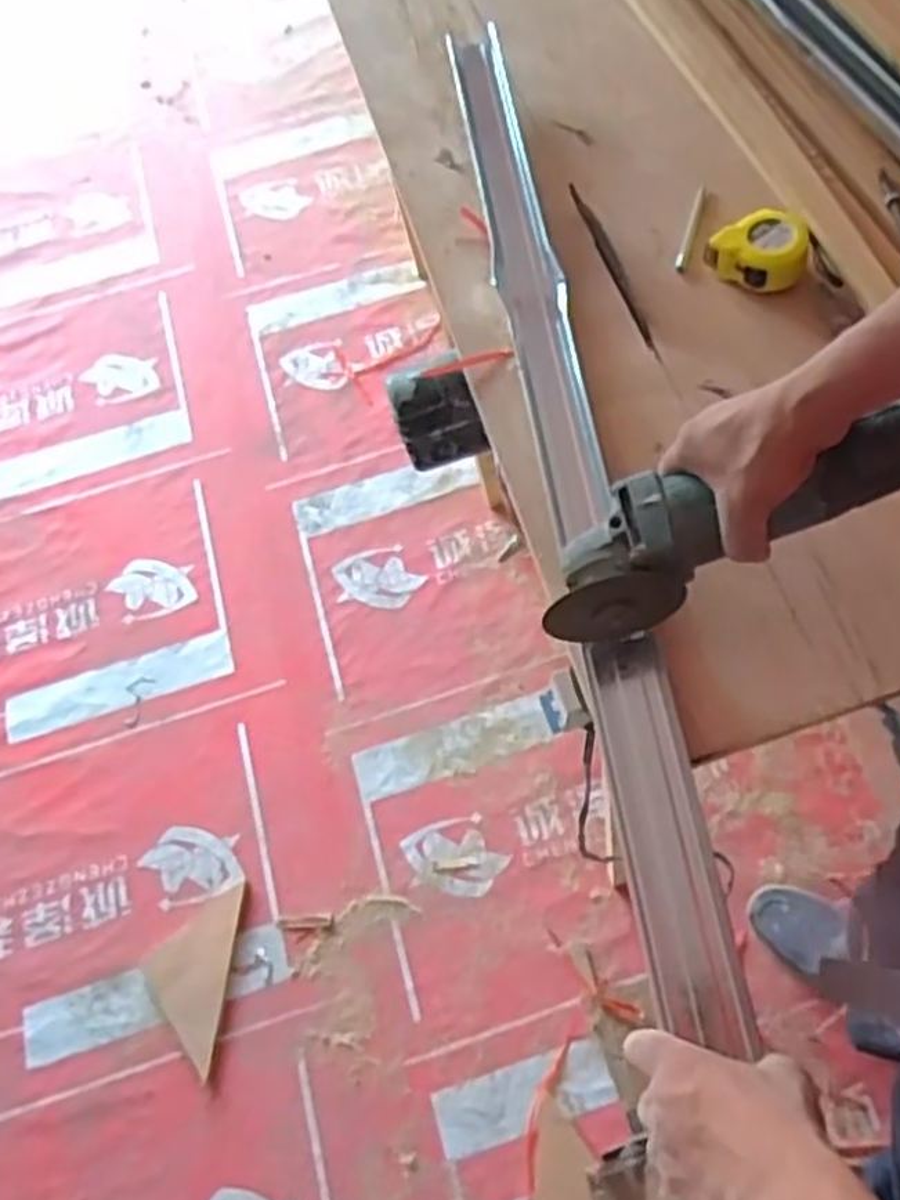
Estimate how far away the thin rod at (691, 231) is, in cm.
89.2
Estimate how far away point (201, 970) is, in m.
1.42
